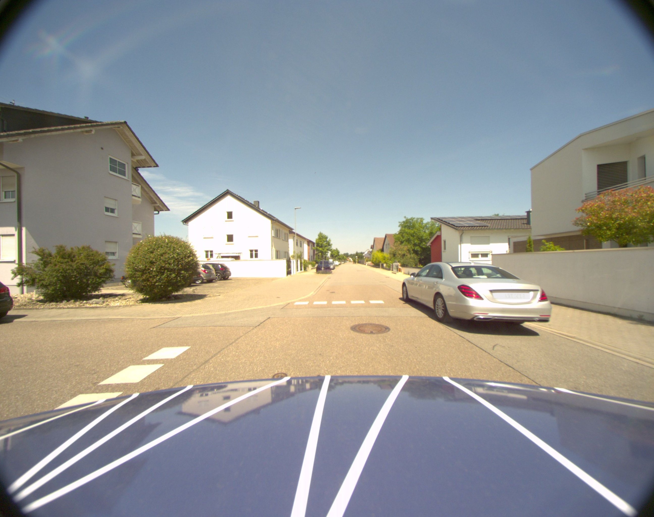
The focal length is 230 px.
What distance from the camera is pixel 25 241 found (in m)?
11.1

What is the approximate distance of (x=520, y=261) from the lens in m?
9.14

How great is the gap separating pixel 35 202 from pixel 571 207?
86.9 ft

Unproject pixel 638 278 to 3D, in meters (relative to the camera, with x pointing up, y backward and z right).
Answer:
(-0.41, -5.53, 7.47)

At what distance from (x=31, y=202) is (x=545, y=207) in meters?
26.6

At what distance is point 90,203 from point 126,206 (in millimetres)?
2383

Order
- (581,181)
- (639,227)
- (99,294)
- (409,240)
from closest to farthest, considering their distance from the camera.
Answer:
1. (639,227)
2. (99,294)
3. (581,181)
4. (409,240)

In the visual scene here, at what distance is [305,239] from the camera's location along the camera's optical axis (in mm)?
50673

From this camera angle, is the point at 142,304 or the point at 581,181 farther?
the point at 581,181

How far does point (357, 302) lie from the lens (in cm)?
948

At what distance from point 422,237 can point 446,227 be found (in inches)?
695

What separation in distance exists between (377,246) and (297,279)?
57.7 meters

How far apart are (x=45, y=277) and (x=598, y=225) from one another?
19.9 meters

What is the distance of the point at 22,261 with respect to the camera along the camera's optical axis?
11.0 m

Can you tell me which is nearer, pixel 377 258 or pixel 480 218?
pixel 480 218

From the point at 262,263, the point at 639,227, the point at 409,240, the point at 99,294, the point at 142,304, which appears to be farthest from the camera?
the point at 409,240

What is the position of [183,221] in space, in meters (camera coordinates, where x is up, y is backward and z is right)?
(4.90, -28.22, -17.78)

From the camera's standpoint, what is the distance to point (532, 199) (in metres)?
13.4

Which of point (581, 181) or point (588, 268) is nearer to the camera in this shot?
point (588, 268)

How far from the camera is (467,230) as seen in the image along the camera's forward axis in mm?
20803

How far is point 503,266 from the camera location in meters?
10.1

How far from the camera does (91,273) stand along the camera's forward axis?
939cm

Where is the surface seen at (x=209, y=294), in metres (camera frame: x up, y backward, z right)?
(-1.74, -11.87, -6.13)
